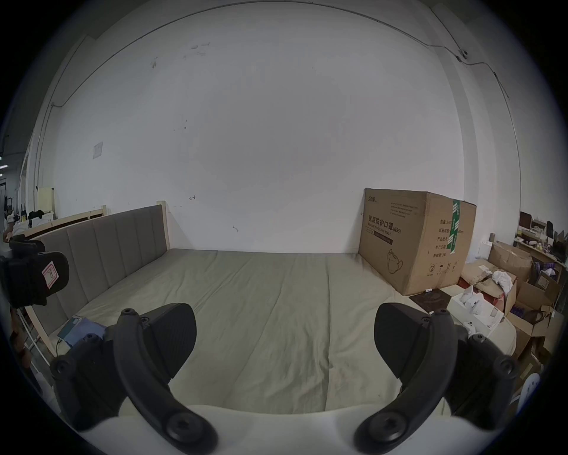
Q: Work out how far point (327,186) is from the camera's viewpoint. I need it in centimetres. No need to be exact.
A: Maybe 110 centimetres.
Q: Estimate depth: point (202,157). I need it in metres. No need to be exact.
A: The camera is 1.03 metres from point (202,157).
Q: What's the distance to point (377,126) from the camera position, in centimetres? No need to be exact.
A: It's 99 centimetres away.
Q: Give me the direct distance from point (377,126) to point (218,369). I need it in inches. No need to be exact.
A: Somewhere around 62 inches.
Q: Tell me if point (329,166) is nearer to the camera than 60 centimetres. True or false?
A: false
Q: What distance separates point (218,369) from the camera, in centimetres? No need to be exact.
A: About 31 centimetres from the camera.
